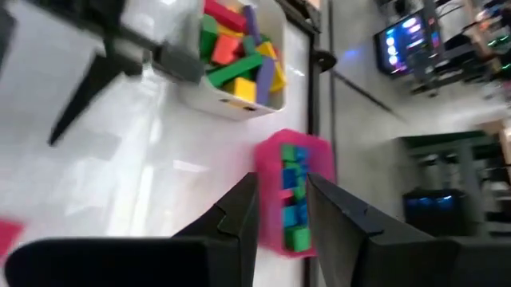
Q1. If objects were handed over in order from the top of the image to the bottom, which of the studded green brick at (297,234) or the purple block at (267,70) would be handed over last?
A1. the studded green brick

Q2. Working up from the photo's lower edge, would the purple block at (267,70) be met sooner than the studded green brick at (297,234)?
A2. no

